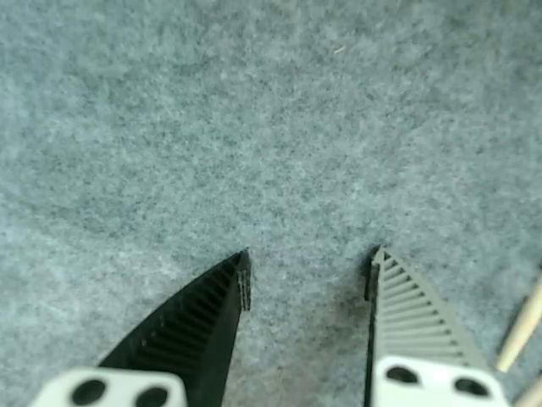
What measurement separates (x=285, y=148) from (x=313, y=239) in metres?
0.03

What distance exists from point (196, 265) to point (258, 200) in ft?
0.09

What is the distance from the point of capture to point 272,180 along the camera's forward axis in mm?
112

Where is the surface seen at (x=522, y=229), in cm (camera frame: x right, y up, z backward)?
(7.8, -0.7, -11.8)

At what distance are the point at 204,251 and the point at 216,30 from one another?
2.47 inches

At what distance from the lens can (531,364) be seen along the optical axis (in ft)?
0.43

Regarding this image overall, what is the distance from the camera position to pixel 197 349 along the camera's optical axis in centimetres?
8.5

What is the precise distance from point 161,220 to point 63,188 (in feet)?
0.10

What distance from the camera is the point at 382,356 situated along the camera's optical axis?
0.256 feet

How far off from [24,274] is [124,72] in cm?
6.9

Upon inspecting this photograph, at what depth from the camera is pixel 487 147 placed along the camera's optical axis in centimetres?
11.2

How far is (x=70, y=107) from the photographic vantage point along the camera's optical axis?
10.7 cm

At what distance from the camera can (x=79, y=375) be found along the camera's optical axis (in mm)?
72

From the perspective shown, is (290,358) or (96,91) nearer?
(96,91)

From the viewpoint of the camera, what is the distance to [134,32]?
0.337ft

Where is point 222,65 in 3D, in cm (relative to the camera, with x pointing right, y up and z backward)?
(-1.3, 3.8, -10.5)

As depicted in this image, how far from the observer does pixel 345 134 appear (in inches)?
4.32

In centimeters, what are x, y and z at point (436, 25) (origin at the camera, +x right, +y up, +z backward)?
(4.5, 4.9, -10.4)
